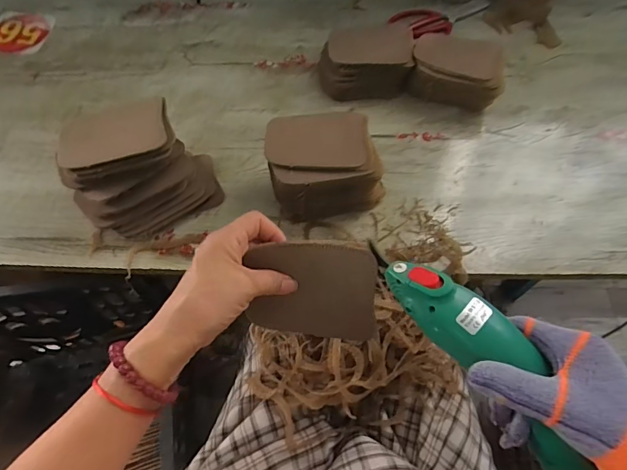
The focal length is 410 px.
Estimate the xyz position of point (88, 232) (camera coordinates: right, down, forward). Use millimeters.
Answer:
(-282, -3, 514)

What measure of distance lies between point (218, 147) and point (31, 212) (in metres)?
0.255

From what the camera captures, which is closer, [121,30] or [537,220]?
[537,220]

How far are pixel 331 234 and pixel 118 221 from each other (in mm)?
253

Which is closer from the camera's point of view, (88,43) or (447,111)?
(447,111)

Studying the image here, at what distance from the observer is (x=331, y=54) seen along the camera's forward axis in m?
0.615

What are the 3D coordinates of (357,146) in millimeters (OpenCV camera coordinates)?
(51, -103, 475)

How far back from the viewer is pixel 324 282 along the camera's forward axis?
346 mm

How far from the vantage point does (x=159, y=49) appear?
704 millimetres

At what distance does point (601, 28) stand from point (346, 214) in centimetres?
62.0

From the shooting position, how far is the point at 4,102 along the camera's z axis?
25.16 inches

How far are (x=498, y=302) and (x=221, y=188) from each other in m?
0.790

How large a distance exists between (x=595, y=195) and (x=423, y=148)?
0.753 ft

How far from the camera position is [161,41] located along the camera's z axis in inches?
28.04

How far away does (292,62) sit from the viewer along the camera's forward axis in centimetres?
68.3

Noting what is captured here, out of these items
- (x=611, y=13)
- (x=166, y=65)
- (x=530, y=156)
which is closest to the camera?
(x=530, y=156)

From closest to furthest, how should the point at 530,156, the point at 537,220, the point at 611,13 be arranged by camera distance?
the point at 537,220
the point at 530,156
the point at 611,13

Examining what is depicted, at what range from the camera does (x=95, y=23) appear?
29.19 inches

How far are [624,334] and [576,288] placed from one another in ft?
0.473

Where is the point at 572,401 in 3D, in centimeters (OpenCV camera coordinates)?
(15.1, 9.7, 23.9)

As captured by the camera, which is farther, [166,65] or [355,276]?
[166,65]

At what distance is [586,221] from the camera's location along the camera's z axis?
519mm

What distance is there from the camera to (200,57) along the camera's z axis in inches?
27.17
